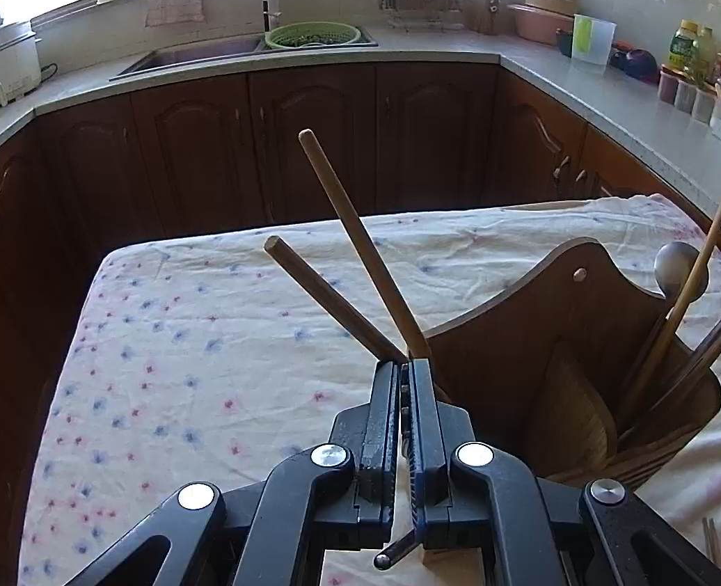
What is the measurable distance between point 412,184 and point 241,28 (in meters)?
0.894

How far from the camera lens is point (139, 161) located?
3.725 ft

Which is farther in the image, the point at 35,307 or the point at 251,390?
the point at 35,307

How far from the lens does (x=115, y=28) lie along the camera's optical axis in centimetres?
126.6

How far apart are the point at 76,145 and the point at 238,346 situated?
115.0 centimetres

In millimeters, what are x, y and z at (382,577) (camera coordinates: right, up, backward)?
(9, -174, -221)

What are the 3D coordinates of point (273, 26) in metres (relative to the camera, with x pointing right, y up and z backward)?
(-0.323, 0.913, -1.267)

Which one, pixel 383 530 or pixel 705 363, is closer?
pixel 383 530

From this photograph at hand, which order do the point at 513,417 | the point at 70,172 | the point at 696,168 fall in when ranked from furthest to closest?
the point at 70,172 > the point at 696,168 > the point at 513,417

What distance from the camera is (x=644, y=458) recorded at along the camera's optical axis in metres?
0.160

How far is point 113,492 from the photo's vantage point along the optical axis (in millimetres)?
254

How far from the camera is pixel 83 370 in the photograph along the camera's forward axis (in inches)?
13.23

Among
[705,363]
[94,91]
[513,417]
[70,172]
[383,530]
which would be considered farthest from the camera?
[70,172]

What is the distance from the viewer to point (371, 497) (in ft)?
0.250

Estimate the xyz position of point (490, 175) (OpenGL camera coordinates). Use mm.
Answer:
(403, 365, -1264)

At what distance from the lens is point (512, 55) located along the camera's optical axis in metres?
1.043

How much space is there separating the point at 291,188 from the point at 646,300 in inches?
47.41

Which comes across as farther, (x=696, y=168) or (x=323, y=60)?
(x=323, y=60)

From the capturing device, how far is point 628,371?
0.199m

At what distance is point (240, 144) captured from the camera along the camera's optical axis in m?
1.160

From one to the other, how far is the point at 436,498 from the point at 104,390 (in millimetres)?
348

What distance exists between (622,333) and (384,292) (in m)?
0.128

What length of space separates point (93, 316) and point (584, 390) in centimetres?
43.6
